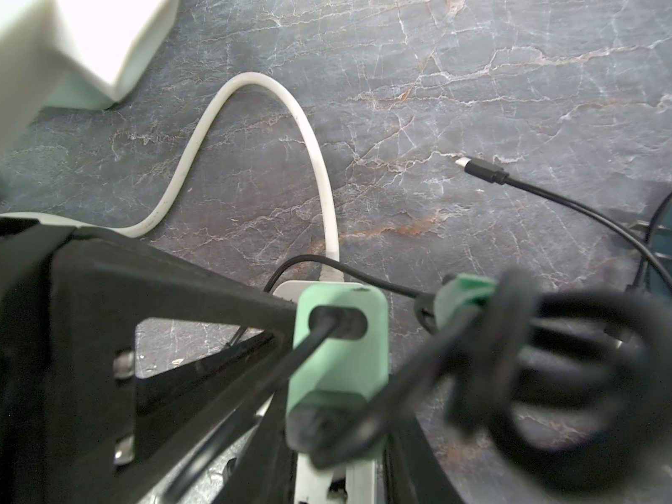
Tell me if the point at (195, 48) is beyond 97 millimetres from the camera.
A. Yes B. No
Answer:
A.
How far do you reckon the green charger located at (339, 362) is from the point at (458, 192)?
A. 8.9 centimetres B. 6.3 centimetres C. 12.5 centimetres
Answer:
C.
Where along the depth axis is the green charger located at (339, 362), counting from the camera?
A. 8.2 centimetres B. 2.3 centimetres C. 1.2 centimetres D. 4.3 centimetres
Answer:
A.
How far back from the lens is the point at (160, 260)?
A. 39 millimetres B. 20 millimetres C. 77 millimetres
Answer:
C.
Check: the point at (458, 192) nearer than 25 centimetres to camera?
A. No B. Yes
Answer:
B.
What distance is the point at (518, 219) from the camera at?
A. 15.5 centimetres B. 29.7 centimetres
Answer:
A.
